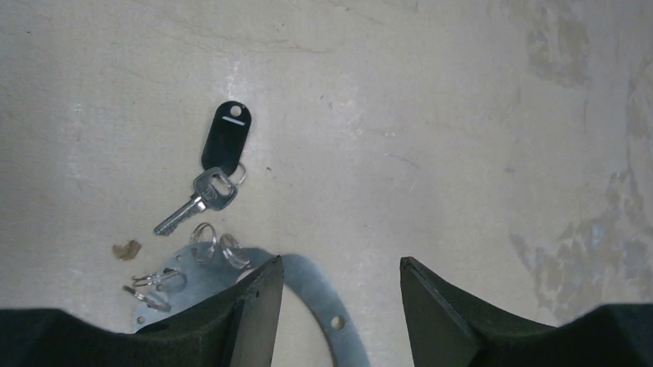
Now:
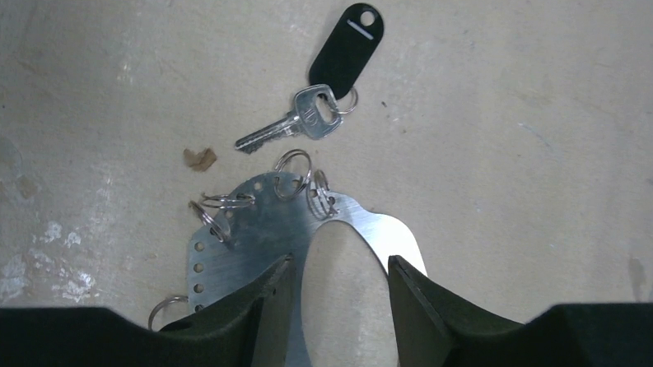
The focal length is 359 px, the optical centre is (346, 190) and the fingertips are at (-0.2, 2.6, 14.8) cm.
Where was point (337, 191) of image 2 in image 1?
[247, 246]
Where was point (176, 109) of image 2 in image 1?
[99, 216]
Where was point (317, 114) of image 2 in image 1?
[215, 191]
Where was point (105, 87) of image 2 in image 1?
[37, 215]
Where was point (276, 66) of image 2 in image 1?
[174, 163]
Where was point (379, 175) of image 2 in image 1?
[278, 224]
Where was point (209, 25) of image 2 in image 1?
[113, 146]
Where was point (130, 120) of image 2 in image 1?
[62, 235]
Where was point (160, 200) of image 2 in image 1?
[101, 291]
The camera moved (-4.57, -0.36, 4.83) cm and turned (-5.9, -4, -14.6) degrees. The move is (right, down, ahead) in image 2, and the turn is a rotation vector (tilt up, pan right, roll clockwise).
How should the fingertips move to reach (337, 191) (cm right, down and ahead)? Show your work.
Same point in image 1: (247, 246)
Lens distortion: small
With the camera's turn undone = (247, 246) rotated by (5.9, 4, 14.6) degrees = (268, 185)
Parallax in x = 268 − 337 = -69 px
Pixels from centre = 268 − 346 = -78 px
Depth = (focal length × move right − pixels from centre × move ahead) ÷ parallax = (359 × (-4.57) − (-78) × 4.83) ÷ (-69) = (-1640.63 − (-376.74)) ÷ (-69) = -1263.89 ÷ (-69) = 18.3 cm
Right of the camera = (x − centre x) × depth ÷ focal length = (337 − 346) × 18.3 ÷ 359 = -0.5 cm
Down from the camera = (y − centre y) × depth ÷ focal length = (191 − 190) × 18.3 ÷ 359 = 0.1 cm
Offset = (right, down, depth) − fingertips = (-0.5, 0.1, 18.3) − (-0.2, 2.6, 14.8) = (-0.3, -2.5, 3.5) cm
Between the fingers? no
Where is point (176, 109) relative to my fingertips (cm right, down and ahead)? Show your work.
Same point in image 1: (99, 216)
Lens distortion: small, but the shift is too small to rely on once the turn is undone
Depth ≈ 15.9 cm
Right of the camera = (x − centre x) × depth ÷ focal length = (176 − 346) × 15.9 ÷ 359 = -7.5 cm
Down from the camera = (y − centre y) × depth ÷ focal length = (109 − 190) × 15.9 ÷ 359 = -3.6 cm
Offset = (right, down, depth) − fingertips = (-7.5, -3.6, 15.9) − (-0.2, 2.6, 14.8) = (-7.3, -6.2, 1.1) cm
Between the fingers? no
